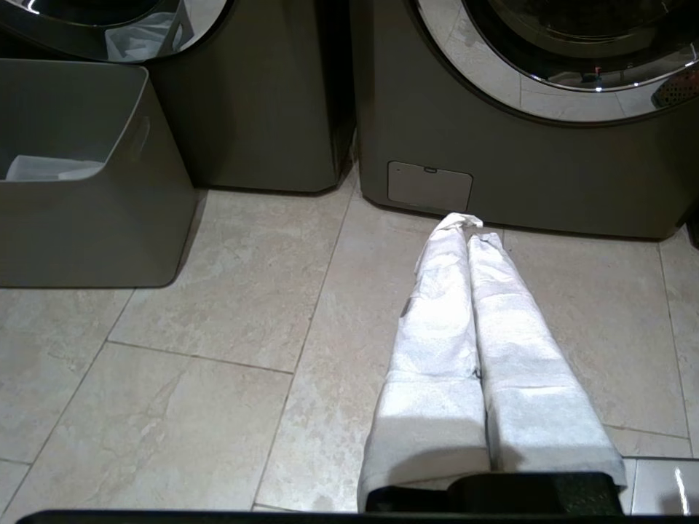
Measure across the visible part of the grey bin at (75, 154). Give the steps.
True size ≈ 37.1 cm
Edge pixels: (75, 62), (75, 287)
Apparent size = 287 - 62 = 225 px
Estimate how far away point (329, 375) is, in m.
0.791
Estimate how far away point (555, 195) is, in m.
0.892
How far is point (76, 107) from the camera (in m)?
0.798
